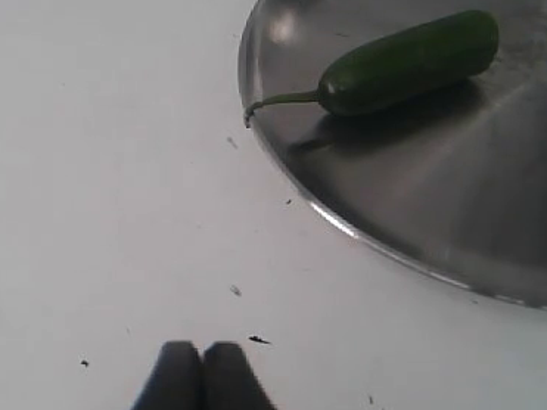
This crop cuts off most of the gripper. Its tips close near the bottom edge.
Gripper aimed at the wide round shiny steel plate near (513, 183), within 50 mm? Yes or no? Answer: No
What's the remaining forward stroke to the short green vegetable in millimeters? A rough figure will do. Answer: 194 mm
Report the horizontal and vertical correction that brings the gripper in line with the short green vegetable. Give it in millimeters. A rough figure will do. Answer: Right 89 mm, then up 22 mm
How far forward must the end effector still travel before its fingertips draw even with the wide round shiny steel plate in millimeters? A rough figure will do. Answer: 156 mm
